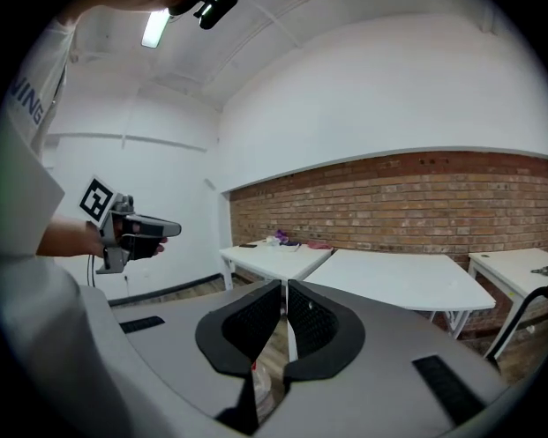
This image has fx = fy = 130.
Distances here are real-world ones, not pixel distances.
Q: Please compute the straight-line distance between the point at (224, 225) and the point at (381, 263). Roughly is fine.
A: 2.0 m
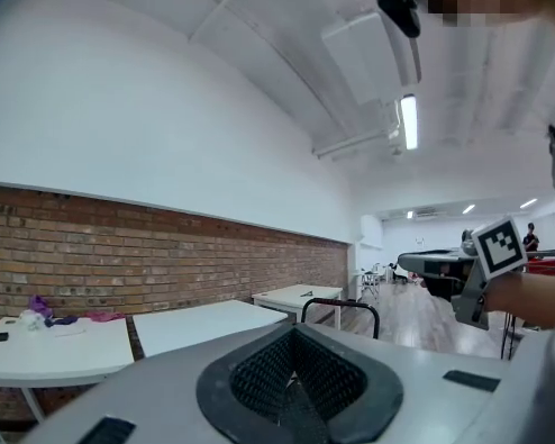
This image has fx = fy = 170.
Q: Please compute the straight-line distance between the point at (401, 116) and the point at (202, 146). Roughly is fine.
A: 2.3 m
